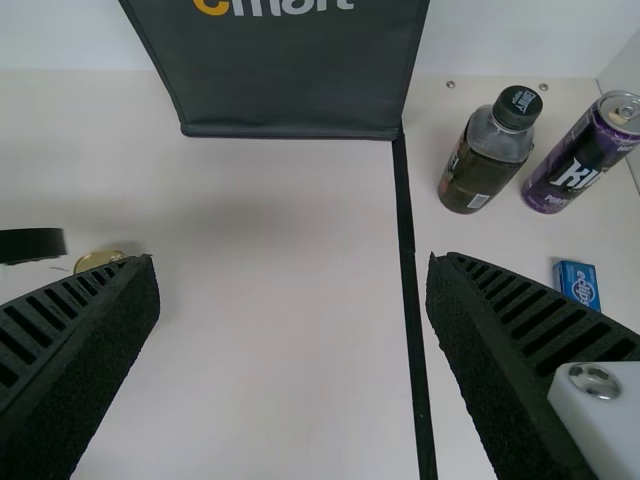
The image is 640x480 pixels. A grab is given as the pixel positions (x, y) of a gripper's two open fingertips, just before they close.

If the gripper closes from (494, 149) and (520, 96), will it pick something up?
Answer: Yes

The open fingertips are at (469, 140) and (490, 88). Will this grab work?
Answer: No

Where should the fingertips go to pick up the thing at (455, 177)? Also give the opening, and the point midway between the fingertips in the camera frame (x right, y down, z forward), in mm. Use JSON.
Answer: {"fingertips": [[472, 100], [535, 150]], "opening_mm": 78, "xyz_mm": [178, -112, 380]}

